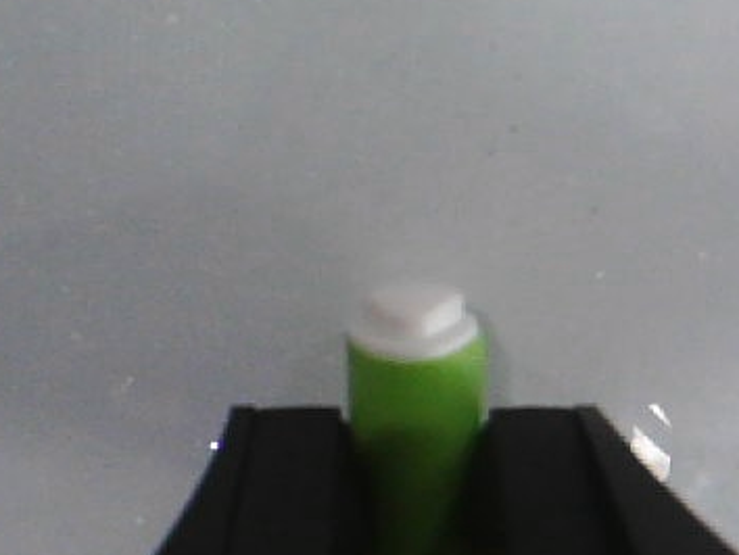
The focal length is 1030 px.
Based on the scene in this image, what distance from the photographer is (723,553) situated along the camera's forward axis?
0.09m

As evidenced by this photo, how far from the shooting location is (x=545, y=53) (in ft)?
0.39

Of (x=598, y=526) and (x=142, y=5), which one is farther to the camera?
(x=142, y=5)

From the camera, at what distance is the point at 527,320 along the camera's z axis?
12.7cm

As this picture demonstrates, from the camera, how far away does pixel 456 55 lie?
118 millimetres

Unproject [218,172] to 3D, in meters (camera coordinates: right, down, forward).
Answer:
(-0.018, -0.013, 0.123)

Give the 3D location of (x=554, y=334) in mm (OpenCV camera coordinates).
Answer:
(23, 7, 128)

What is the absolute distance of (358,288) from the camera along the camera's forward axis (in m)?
0.13

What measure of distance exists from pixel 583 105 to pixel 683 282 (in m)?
0.03

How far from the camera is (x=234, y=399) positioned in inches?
5.18

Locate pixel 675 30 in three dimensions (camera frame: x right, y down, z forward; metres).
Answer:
(0.035, -0.029, 0.117)

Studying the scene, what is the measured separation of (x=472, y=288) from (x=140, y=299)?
0.04 metres

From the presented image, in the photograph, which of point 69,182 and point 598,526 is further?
point 69,182

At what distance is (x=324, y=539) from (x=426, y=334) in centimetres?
2.4

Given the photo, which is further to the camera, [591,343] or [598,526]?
[591,343]

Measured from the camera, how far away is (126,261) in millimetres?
127

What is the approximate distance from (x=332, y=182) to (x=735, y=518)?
0.221ft

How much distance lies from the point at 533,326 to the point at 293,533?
48 mm

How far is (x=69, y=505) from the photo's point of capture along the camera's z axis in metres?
0.14

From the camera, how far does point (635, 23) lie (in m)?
0.12

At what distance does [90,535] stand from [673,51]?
95mm
